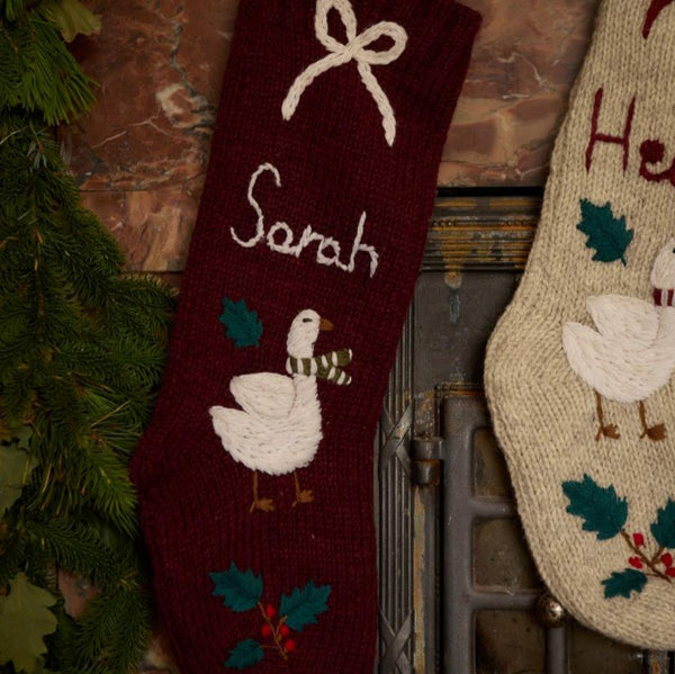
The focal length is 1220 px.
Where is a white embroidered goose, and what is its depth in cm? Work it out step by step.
Location: (281, 409)
Endpoints: (252, 510), (320, 316)
Apparent size = sqrt((320 - 252)^2 + (510 - 316)^2) = 206 px
Real size ≈ 16.6 cm
Distance = focal length * real size / apparent size = 1220 * 16.6 / 206 = 98.3 cm
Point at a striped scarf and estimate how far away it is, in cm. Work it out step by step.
Location: (323, 366)
Endpoints: (286, 366), (347, 365)
Apparent size = sqrt((347 - 286)^2 + (366 - 365)^2) = 61 px
Real size ≈ 5.0 cm
Distance = focal length * real size / apparent size = 1220 * 5.0 / 61 = 100.0 cm
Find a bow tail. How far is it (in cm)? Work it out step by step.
Location: (379, 101)
Endpoints: (362, 62), (393, 144)
Apparent size = sqrt((393 - 362)^2 + (144 - 62)^2) = 88 px
Real size ≈ 7.2 cm
Distance = focal length * real size / apparent size = 1220 * 7.2 / 88 = 99.8 cm
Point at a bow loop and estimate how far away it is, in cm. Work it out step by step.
Location: (376, 36)
Endpoints: (360, 53), (405, 33)
Apparent size = sqrt((405 - 360)^2 + (53 - 33)^2) = 49 px
Real size ≈ 4.1 cm
Distance = focal length * real size / apparent size = 1220 * 4.1 / 49 = 102.1 cm
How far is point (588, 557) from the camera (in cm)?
98.1
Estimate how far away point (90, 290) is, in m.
0.985
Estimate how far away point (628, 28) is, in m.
0.986
